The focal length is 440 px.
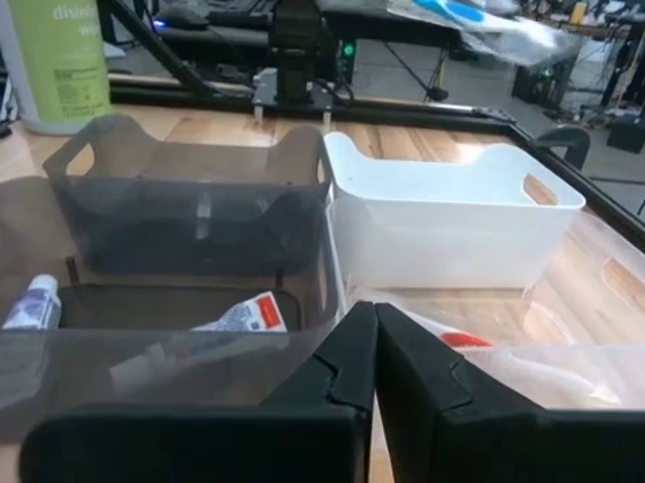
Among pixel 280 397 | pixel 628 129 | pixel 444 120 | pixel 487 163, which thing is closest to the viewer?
pixel 280 397

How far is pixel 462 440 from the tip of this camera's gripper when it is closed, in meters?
0.060

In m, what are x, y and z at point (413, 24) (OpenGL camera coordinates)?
(0.211, 0.503, -1.001)

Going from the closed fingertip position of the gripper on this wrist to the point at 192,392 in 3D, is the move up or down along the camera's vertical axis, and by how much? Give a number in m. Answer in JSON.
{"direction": "down", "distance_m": 0.050}

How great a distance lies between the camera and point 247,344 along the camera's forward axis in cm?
18.7

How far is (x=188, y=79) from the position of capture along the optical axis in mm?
701

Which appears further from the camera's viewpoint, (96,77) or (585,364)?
(96,77)

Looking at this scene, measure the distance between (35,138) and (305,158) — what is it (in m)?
0.363

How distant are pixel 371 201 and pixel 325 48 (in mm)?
464

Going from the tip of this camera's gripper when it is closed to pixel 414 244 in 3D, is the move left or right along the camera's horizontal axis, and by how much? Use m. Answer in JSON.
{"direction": "right", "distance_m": 0.053}

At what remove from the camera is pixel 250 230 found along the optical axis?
313 mm

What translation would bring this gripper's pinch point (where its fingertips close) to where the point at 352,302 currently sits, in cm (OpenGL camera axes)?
(0.8, -2.7, -22.1)

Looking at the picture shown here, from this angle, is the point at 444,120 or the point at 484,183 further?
the point at 444,120

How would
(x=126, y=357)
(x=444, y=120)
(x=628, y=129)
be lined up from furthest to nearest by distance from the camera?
(x=628, y=129) > (x=444, y=120) > (x=126, y=357)

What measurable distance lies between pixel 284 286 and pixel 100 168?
0.647 ft

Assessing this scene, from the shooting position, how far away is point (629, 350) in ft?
0.696

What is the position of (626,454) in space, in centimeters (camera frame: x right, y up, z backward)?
(2.4, -1.7, -3.3)

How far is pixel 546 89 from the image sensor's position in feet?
15.903

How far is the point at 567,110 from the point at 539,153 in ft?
15.667

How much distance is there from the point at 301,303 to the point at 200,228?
90mm

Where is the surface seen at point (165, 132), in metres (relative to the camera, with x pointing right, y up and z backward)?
(-0.216, 0.151, -0.610)

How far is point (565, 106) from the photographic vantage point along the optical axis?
4729mm

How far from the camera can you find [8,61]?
51.6 centimetres

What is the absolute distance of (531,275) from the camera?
351 millimetres

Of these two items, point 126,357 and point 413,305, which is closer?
point 126,357

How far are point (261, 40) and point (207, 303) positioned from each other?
2.712 ft

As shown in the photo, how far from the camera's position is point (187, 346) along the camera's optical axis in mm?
185
